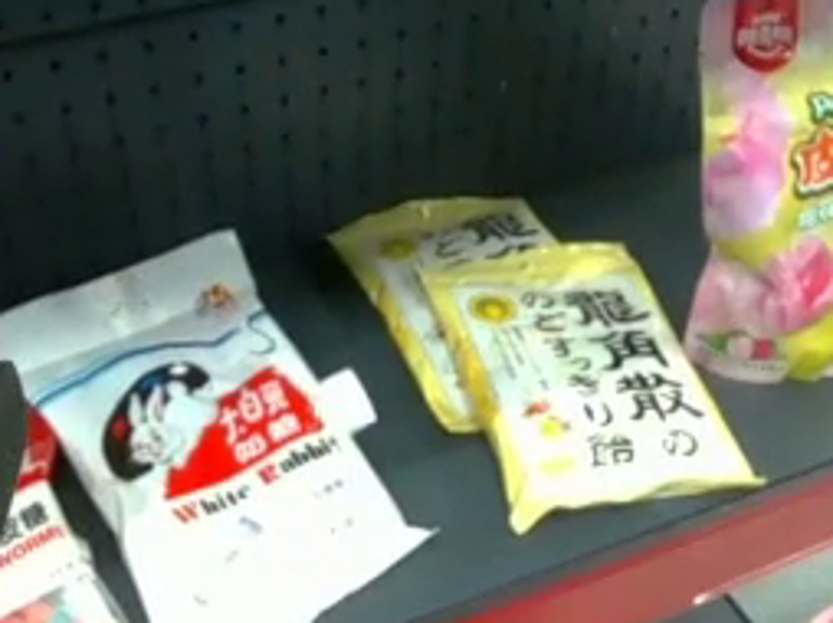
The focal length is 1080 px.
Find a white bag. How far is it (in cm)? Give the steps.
Location: (231, 483)
Edges: (101, 503), (308, 370)
Size in pixels = √((308 − 101)² + (503 − 370)²) = 246 px
True size ≈ 11.7 cm
Distance from the camera = focal length × true size / size in pixels = 1080 × 11.7 / 246 = 51.4 cm
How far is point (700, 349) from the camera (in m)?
0.587
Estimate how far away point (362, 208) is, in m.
0.662
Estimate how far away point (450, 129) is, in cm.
65.3
